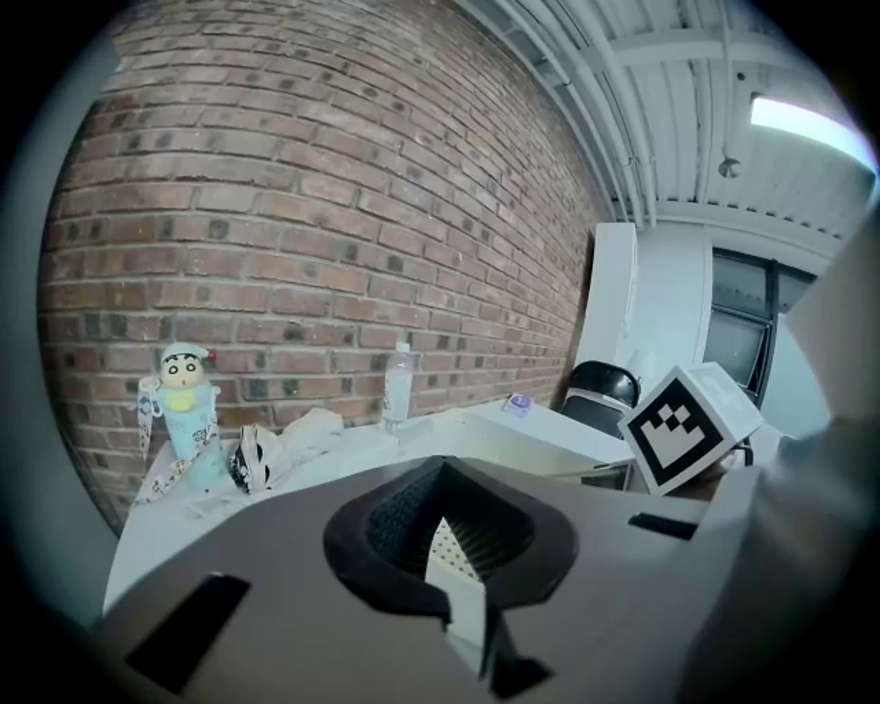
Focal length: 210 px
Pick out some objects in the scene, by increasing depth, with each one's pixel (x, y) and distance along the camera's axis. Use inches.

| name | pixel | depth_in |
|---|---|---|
| clear plastic bottle | [399, 367] | 18.1 |
| purple small box | [519, 404] | 30.6 |
| black chair | [593, 377] | 43.6 |

